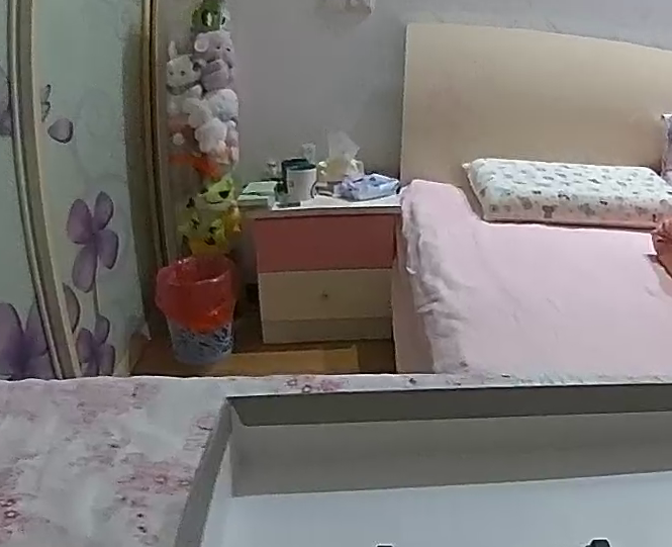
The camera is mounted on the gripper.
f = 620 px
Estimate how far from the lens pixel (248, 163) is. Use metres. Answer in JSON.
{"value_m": 2.21}

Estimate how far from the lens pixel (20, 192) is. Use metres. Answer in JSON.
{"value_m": 1.34}

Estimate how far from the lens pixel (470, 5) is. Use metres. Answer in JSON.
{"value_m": 2.00}

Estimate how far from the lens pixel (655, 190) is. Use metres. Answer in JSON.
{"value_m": 1.75}

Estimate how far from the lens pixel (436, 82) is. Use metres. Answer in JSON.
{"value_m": 2.03}

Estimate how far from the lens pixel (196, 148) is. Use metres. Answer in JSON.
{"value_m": 2.01}

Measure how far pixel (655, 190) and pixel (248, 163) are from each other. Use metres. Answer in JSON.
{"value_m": 1.37}

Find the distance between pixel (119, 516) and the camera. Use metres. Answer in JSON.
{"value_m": 0.24}

